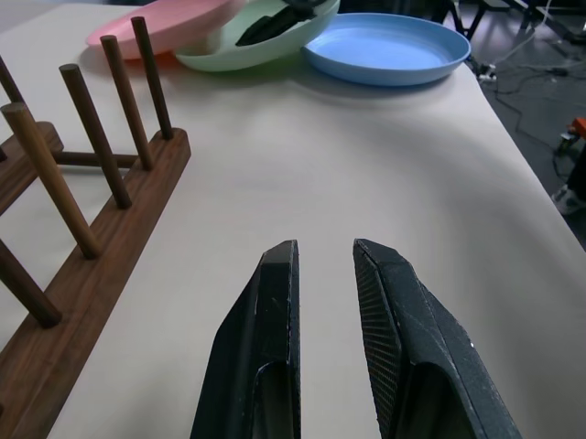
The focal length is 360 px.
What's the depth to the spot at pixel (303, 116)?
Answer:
around 322 mm
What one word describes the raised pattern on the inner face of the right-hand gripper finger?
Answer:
Ridges
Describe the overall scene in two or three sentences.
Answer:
A robot gripper's two dark fingers reach over a white tabletop. A brown wooden rack with upright pegs stands on the left, and pink, pale green and blue plates or shallow dishes sit toward the far side of the table. Beyond the table's right edge, some cables lie on a dark floor.
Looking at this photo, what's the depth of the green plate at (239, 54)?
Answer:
around 340 mm
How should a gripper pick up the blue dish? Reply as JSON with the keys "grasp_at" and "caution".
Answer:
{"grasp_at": "the rim", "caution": "keep it level and avoid bumping the neighbouring dishes"}
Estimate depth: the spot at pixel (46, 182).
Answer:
around 141 mm
